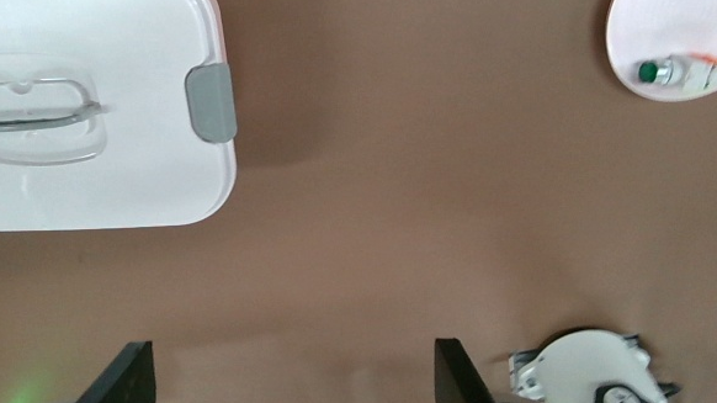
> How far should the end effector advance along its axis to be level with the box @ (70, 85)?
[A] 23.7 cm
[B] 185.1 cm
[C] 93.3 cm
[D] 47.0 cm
[A] 23.7 cm
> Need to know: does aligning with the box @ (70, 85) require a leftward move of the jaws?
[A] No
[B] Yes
[B] Yes
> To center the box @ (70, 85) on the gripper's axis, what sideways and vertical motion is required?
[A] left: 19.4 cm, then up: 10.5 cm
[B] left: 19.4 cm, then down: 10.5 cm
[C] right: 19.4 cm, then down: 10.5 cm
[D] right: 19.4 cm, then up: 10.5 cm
[A] left: 19.4 cm, then up: 10.5 cm
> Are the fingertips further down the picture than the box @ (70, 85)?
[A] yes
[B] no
[A] yes
